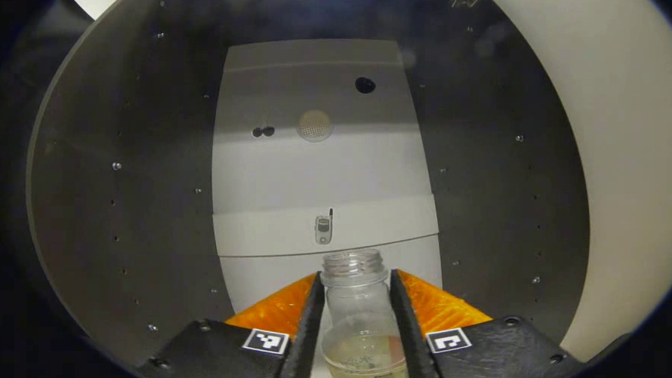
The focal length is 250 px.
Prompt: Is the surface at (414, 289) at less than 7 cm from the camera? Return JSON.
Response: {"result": false}

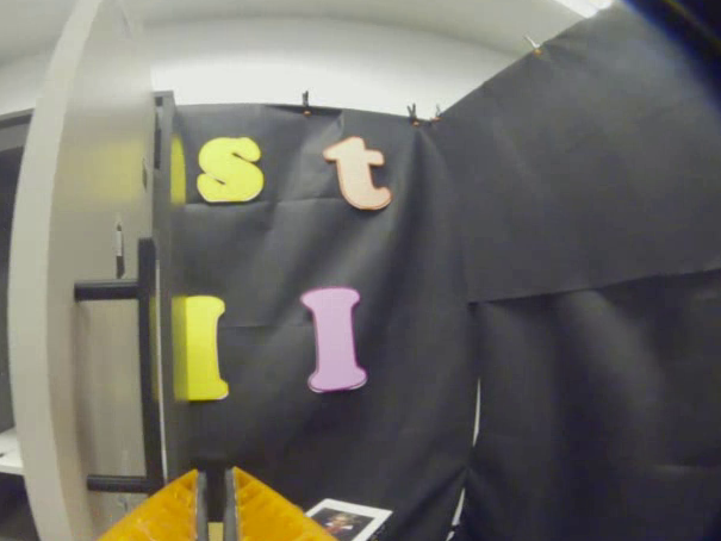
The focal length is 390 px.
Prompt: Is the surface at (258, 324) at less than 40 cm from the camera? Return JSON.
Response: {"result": false}

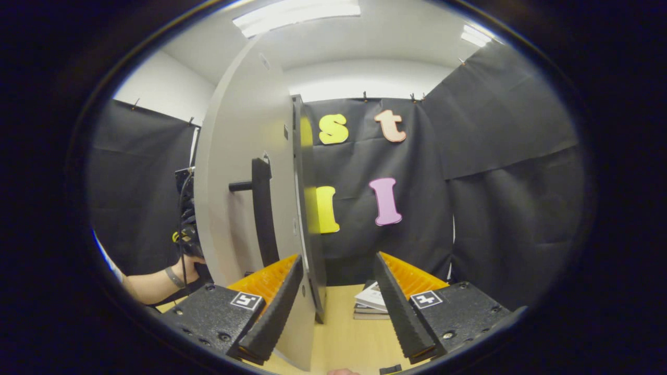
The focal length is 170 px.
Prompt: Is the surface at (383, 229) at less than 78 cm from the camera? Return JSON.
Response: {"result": false}

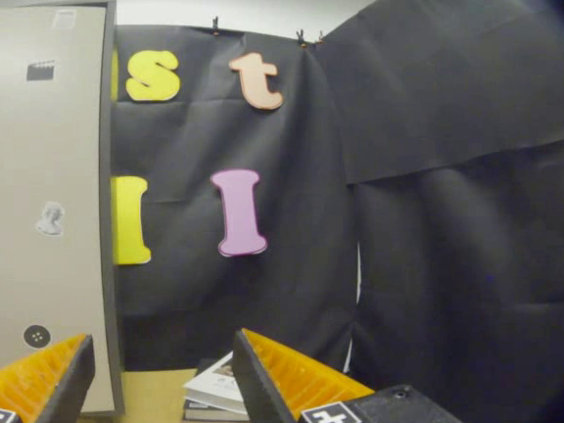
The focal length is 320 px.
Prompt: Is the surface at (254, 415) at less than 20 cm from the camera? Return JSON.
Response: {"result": true}

